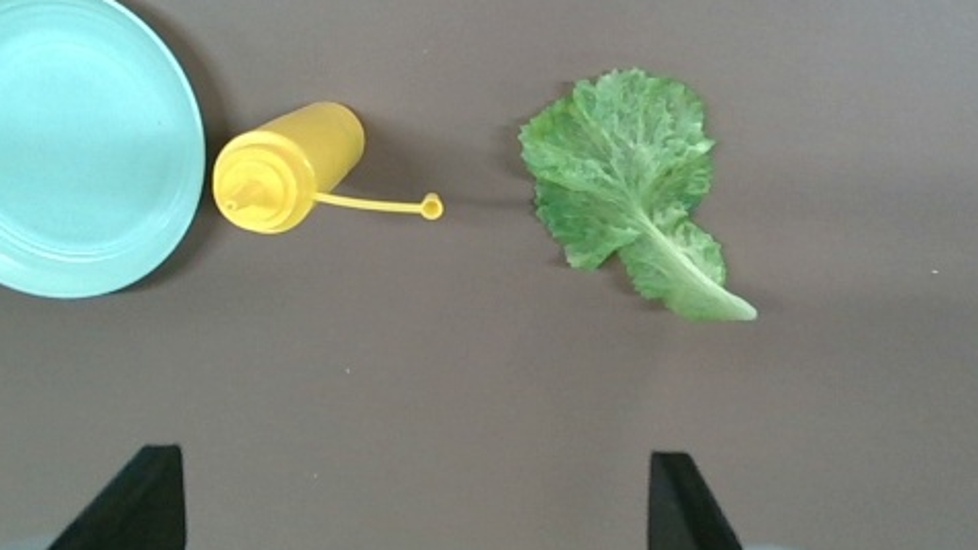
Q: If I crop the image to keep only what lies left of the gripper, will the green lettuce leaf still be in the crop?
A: no
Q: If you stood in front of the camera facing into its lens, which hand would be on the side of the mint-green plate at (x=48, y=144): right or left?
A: right
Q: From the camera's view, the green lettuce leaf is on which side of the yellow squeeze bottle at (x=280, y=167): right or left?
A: right
